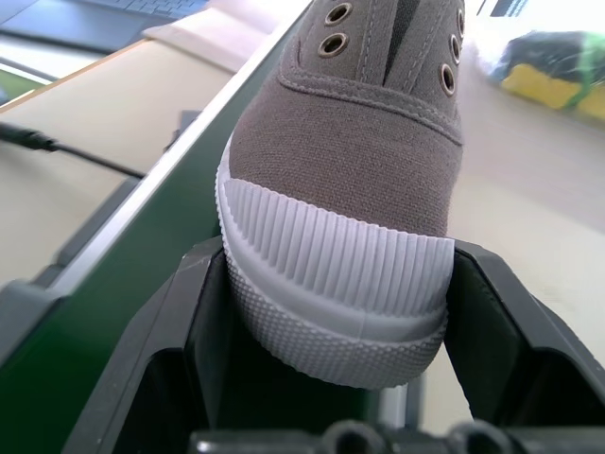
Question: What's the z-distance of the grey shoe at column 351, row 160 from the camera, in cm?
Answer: 7.9 centimetres

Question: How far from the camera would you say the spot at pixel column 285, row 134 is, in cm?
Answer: 8.3 centimetres

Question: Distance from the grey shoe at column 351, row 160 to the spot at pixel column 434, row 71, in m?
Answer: 0.034 metres

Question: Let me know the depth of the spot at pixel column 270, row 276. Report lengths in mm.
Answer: 75 millimetres

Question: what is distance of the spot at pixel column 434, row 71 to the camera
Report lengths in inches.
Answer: 3.5 inches

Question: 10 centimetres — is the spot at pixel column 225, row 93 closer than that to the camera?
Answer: no

